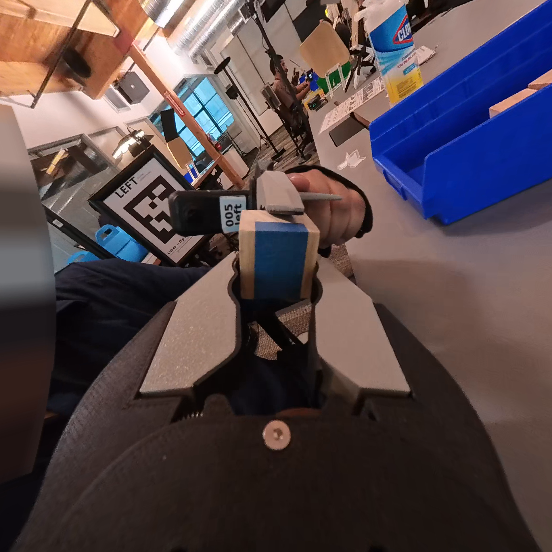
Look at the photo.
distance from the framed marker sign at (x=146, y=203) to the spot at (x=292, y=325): 103.1 centimeters
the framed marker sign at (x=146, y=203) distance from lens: 70.8 centimeters
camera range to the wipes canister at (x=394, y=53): 55.9 centimeters
